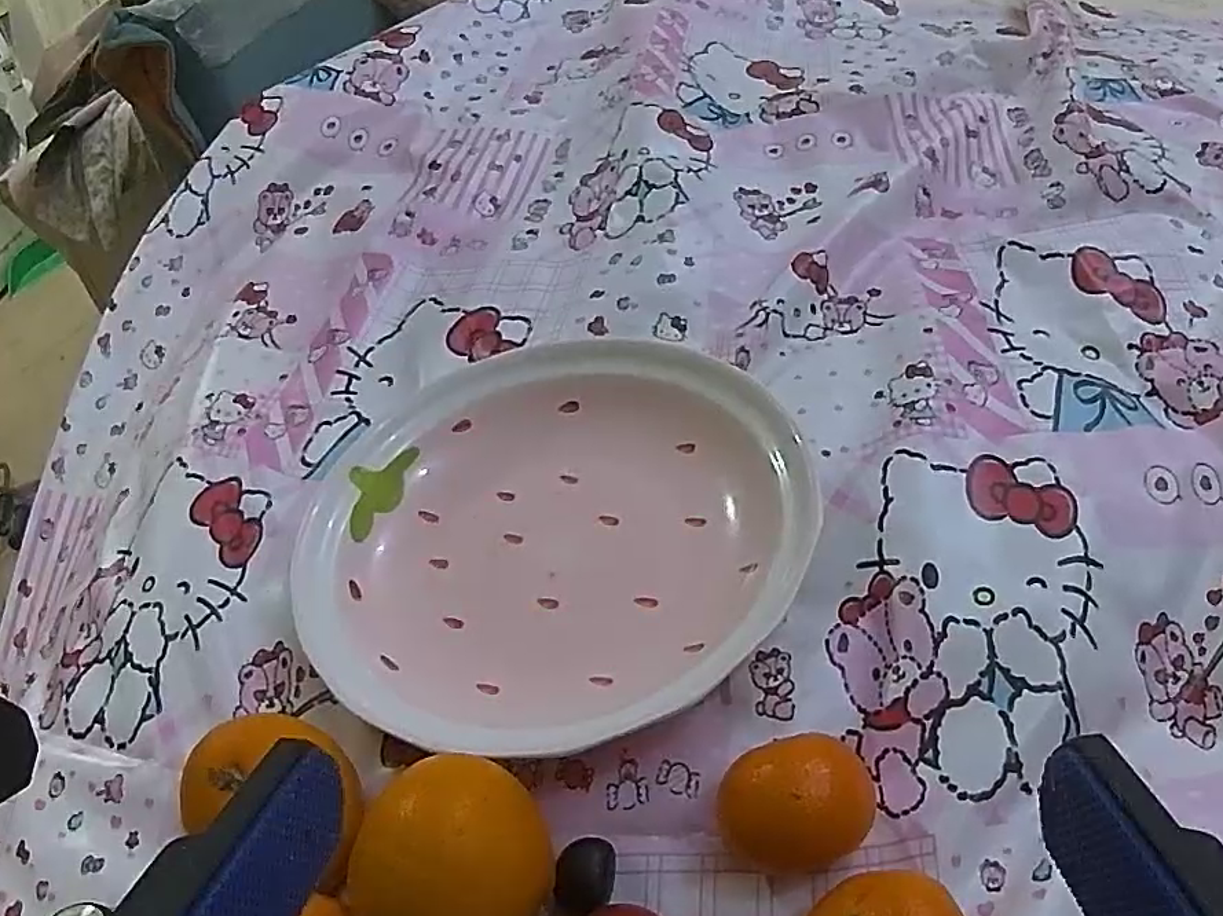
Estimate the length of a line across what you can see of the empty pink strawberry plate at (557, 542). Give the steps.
Real span ~ 19.5 cm
Edges: (302, 646), (805, 450)
Apparent span = sqrt((805 - 302)**2 + (646 - 450)**2) = 540 px
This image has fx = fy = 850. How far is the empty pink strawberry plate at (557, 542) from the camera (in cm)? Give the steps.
Depth = focal length * real span / apparent span = 850 * 19.5 / 540 = 30.7 cm
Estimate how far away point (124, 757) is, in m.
0.254
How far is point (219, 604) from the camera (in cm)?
30.2
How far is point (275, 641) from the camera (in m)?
0.297
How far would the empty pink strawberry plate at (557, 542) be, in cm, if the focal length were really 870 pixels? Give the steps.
Depth = focal length * real span / apparent span = 870 * 19.5 / 540 = 31.4 cm
